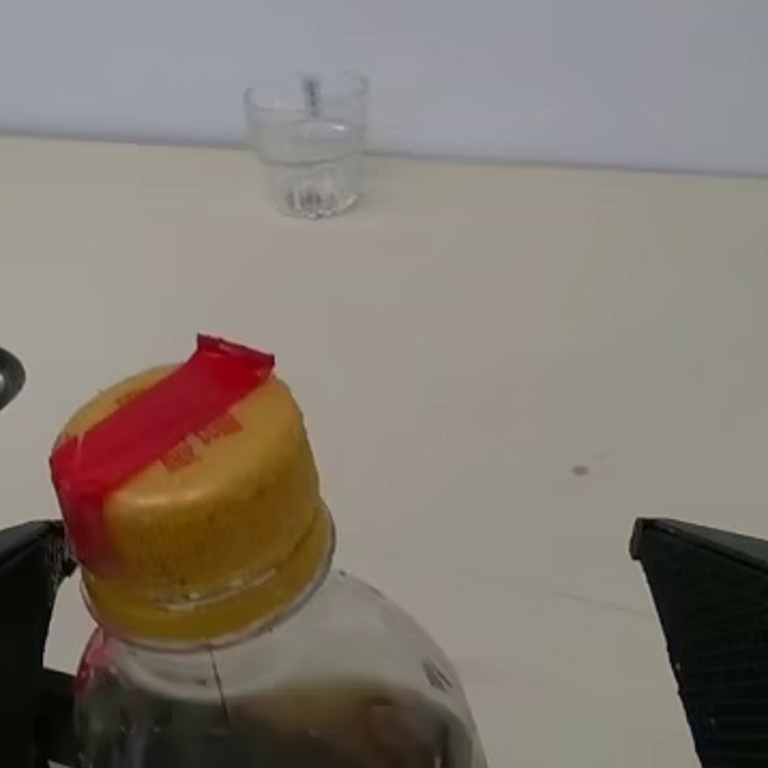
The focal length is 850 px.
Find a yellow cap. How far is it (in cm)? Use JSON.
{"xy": [219, 530], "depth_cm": 8.8}
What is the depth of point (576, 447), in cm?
38.8
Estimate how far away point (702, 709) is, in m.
0.088
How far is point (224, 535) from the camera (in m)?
0.088
